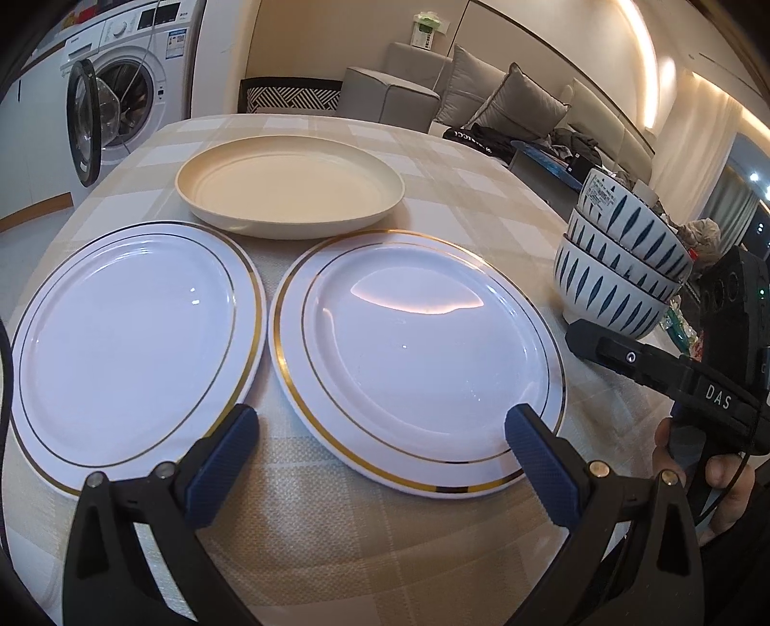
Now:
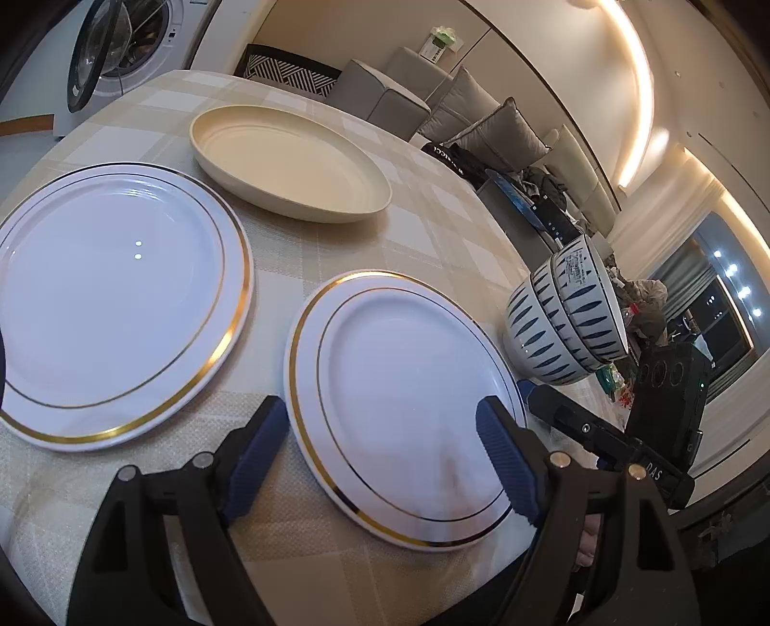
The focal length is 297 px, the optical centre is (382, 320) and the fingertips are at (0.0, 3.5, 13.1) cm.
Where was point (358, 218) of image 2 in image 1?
[373, 220]
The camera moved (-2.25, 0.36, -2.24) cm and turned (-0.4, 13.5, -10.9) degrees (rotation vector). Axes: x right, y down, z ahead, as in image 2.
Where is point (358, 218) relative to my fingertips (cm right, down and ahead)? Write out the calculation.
Same point in image 1: (373, 220)
Lens distortion: small
Without the rotation = (373, 220) rotated by (0.4, -13.5, 10.9) degrees = (322, 208)
Parallax in x = 322 - 358 = -36 px
Pixels from centre = 322 - 382 = -60 px
Depth = (focal length * move right - pixels from centre * move ahead) / parallax = (297 * (-2.25) - (-60) * (-2.24)) / (-36) = (-668.25 - 134.4) / (-36) = -802.65 / (-36) = 22.3 cm
Right of the camera ~ -1.9 cm
Down from the camera ~ -8.0 cm
From the fingertips = (right, down, depth) - fingertips = (-1.9, -8.0, 22.3) - (0.0, 3.5, 13.1) = (-1.9, -11.5, 9.2) cm
Between the fingers? no
